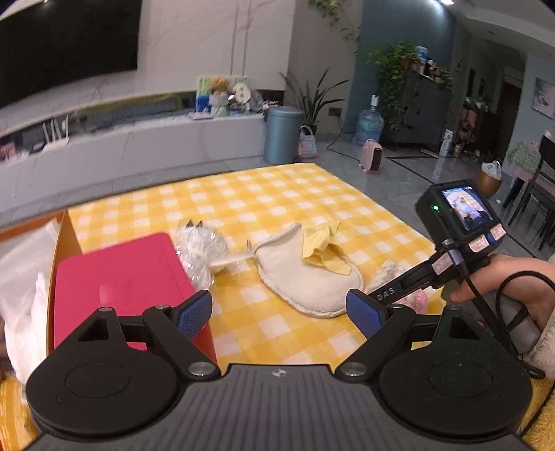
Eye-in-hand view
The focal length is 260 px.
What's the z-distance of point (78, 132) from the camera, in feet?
about 4.2 feet

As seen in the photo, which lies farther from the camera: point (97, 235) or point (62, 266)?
point (97, 235)

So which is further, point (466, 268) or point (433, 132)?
point (433, 132)

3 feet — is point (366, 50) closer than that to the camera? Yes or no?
no

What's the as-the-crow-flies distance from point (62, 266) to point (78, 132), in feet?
about 5.8 feet

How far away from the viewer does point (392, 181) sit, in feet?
about 5.9 feet

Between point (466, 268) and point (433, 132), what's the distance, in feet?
about 11.7 feet

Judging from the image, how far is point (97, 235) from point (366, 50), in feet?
about 8.9 feet

